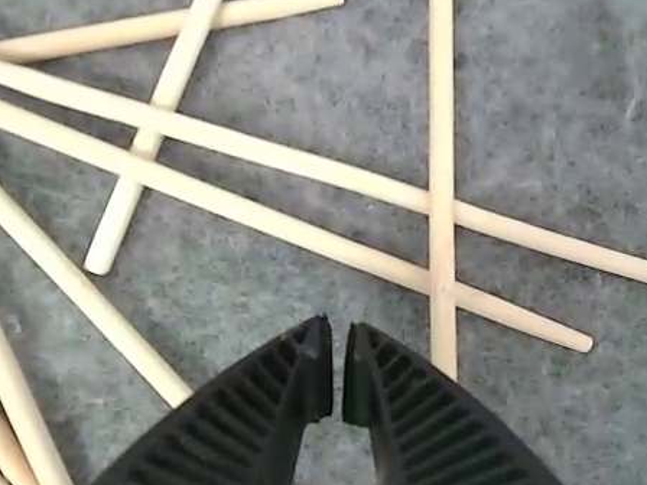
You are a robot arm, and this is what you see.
Along the optical axis, pixel (x=96, y=345) is offset behind pixel (x=357, y=363) by 3.4 centimetres.
The segment joining pixel (x=608, y=101) and pixel (x=52, y=52) has a length of 13.6 centimetres.
In the real scene, pixel (x=357, y=363) and pixel (x=500, y=308) are separated by 5.2 centimetres, point to point.
